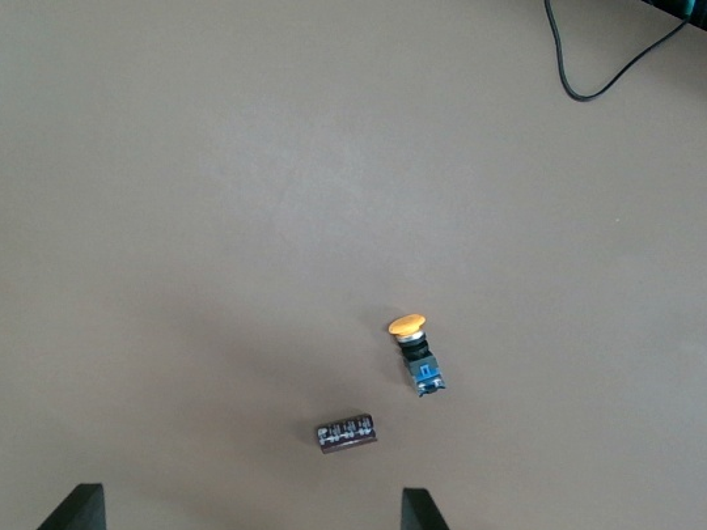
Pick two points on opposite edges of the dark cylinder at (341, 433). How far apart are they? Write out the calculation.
Real size ≈ 6.2 cm
Edges: (317, 440), (373, 426)
Apparent size = sqrt((373 - 317)^2 + (440 - 426)^2) = 58 px
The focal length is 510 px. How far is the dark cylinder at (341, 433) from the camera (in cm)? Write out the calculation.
Distance from the camera = focal length * real size / apparent size = 510 * 6.2 / 58 = 54.5 cm
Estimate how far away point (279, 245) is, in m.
0.545
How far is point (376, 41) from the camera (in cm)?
51.4
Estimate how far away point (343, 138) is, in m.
0.527
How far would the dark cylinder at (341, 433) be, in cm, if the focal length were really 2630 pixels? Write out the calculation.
Distance from the camera = focal length * real size / apparent size = 2630 * 6.2 / 58 = 281.1 cm
